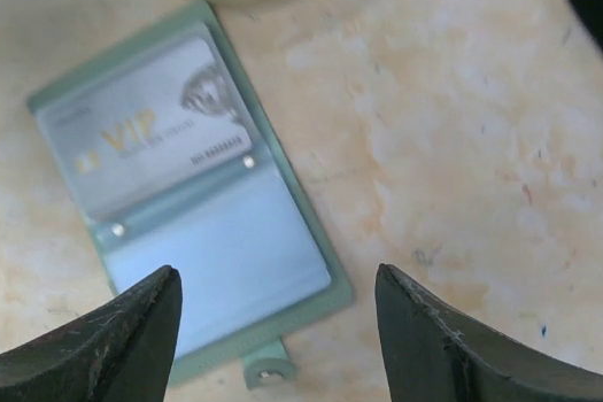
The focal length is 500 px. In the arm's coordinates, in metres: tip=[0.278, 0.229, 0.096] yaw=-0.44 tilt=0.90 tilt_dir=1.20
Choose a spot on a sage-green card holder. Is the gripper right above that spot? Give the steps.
Sage-green card holder: at (184, 185)
Where the gripper would land: (295, 257)
Offset right in the picture: about -0.052 m
Offset up in the picture: about 0.032 m
Picture right, in the arm's axes = (cos(yaw), sin(yaw)) = (cos(-0.44), sin(-0.44)) = (0.905, -0.426)
Picture up, in the arm's axes = (-sin(yaw), cos(yaw)) = (0.426, 0.905)
Move = offset right * picture right + offset up * picture up = -0.052 * (0.905, -0.426) + 0.032 * (0.426, 0.905) = (-0.033, 0.051) m
New position = tip + move = (0.278, 0.229) + (-0.033, 0.051) = (0.245, 0.280) m
Distance to move = sqrt((-0.033)^2 + 0.051^2) = 0.061 m
Lined up (within 0.02 m)? 0.061 >= 0.02, so no
